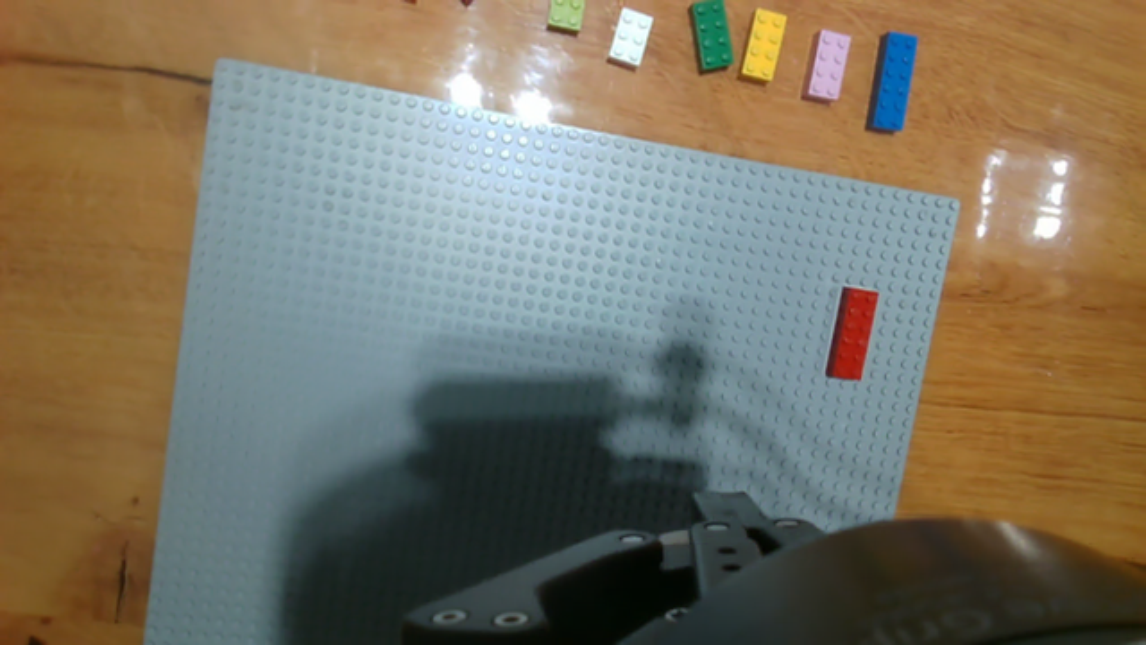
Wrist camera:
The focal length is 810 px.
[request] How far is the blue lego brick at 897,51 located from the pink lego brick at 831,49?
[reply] 3.5 centimeters
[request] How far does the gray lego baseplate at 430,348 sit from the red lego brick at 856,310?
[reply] 22.2 centimeters
